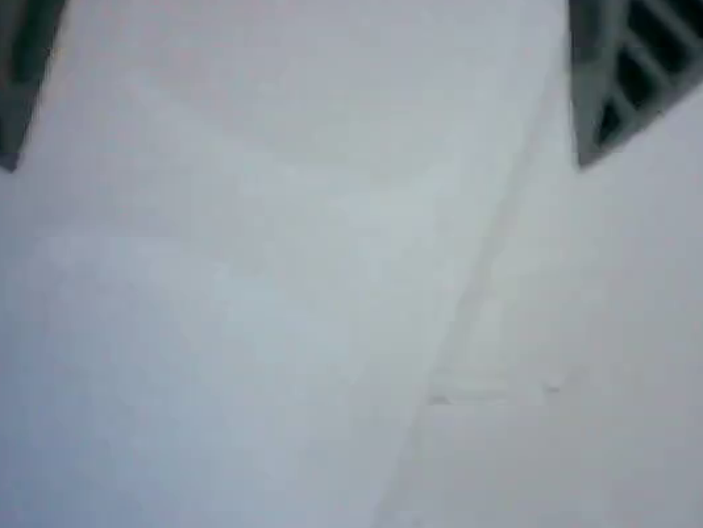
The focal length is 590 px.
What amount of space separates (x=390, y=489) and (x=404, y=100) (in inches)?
4.88

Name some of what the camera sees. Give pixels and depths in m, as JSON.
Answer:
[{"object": "white sheet", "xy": [279, 399], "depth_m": 0.190}]

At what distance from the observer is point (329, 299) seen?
0.624ft

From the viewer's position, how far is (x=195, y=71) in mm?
194

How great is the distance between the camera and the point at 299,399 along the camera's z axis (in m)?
0.189

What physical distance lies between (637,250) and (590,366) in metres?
0.040

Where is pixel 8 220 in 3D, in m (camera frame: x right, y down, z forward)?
(-0.110, -0.014, 0.195)

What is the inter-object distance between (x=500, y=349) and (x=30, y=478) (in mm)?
156

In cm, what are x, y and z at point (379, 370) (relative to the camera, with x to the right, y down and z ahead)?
(0.9, 3.4, 18.9)

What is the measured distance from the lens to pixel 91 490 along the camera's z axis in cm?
19.2

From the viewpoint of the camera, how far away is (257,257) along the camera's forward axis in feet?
0.629

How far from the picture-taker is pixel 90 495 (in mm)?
192

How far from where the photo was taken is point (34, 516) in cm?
19.3

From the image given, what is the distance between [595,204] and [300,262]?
0.096m

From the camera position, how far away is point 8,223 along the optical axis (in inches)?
7.69
